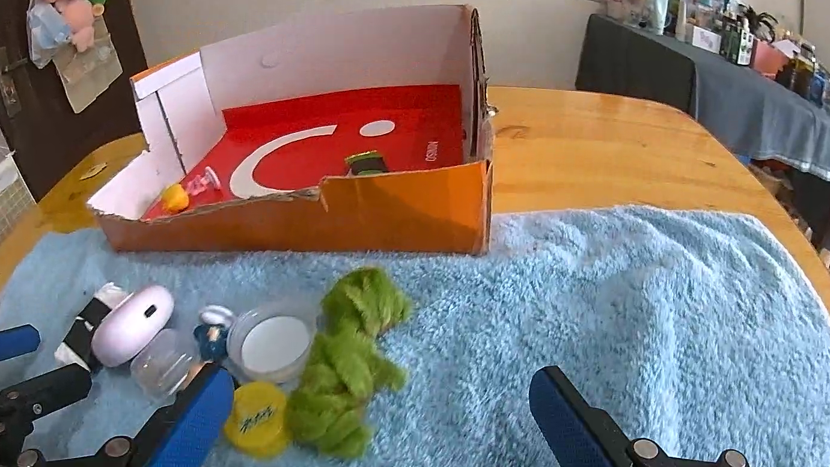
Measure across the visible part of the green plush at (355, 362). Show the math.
True span ≈ 3.9 cm
Opposite edges: (311, 348), (407, 380)
Apparent span = √((407 - 311)² + (380 - 348)²) = 101 px
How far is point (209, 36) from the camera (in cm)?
100.4
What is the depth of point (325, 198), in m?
0.163
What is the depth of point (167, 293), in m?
0.172
